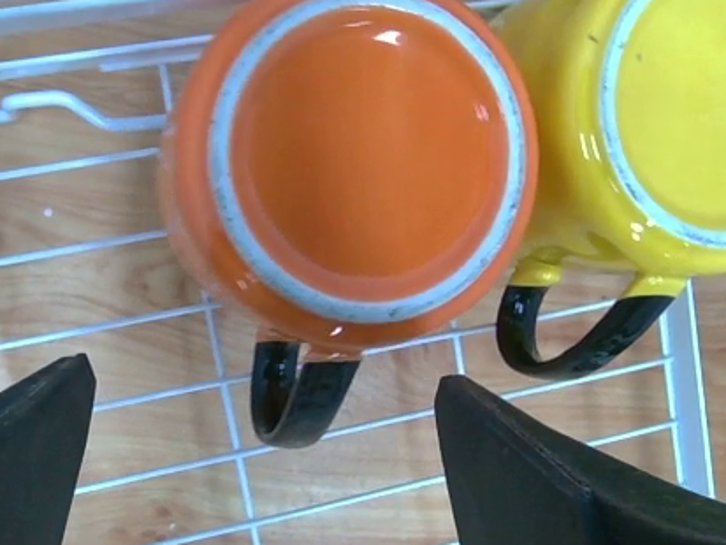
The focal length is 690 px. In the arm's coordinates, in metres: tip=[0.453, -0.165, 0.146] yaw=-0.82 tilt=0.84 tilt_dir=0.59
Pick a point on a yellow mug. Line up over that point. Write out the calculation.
Yellow mug: at (667, 64)
Where the gripper would land: (212, 331)
Gap right in the picture ~ 0.090 m
Gap up in the picture ~ 0.073 m
Picture right, in the arm's axes = (cos(yaw), sin(yaw)) = (cos(-0.82), sin(-0.82)) = (0.682, -0.731)
Picture up, in the arm's axes = (-sin(yaw), cos(yaw)) = (0.731, 0.682)
Move = gap right * picture right + gap up * picture up = 0.090 * (0.682, -0.731) + 0.073 * (0.731, 0.682) = (0.115, -0.016) m
New position = tip + move = (0.453, -0.165) + (0.115, -0.016) = (0.568, -0.181) m
Distance to move = sqrt(0.115**2 + (-0.016)**2) = 0.116 m
Lined up to begin with (within 0.02 m)? 0.116 >= 0.02, so no
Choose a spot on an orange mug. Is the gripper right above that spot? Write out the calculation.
Orange mug: at (350, 148)
Where the gripper would land: (212, 331)
Gap right in the picture ~ 0.017 m
Gap up in the picture ~ 0.050 m
Picture right, in the arm's axes = (cos(yaw), sin(yaw)) = (cos(-0.82), sin(-0.82)) = (0.682, -0.731)
Picture up, in the arm's axes = (-sin(yaw), cos(yaw)) = (0.731, 0.682)
Move = gap right * picture right + gap up * picture up = 0.017 * (0.682, -0.731) + 0.050 * (0.731, 0.682) = (0.048, 0.022) m
New position = tip + move = (0.453, -0.165) + (0.048, 0.022) = (0.501, -0.143) m
Distance to move = sqrt(0.048**2 + 0.022**2) = 0.053 m
Lined up (within 0.02 m)? 0.053 >= 0.02, so no
